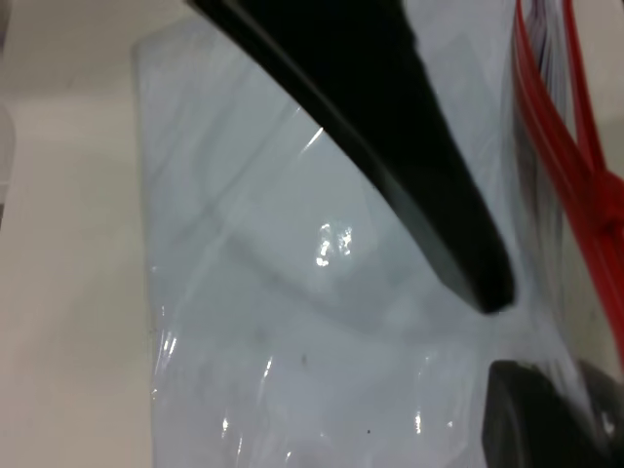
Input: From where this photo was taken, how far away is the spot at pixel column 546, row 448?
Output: 9.1cm
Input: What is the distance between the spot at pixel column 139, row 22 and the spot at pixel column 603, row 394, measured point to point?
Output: 34.7cm
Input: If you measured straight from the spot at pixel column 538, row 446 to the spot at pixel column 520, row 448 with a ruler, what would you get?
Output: 0.3cm
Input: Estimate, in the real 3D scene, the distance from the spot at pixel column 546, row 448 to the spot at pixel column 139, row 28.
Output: 35.2cm
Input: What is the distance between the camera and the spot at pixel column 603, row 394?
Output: 11.1cm
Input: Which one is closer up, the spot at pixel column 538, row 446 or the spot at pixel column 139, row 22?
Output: the spot at pixel column 538, row 446
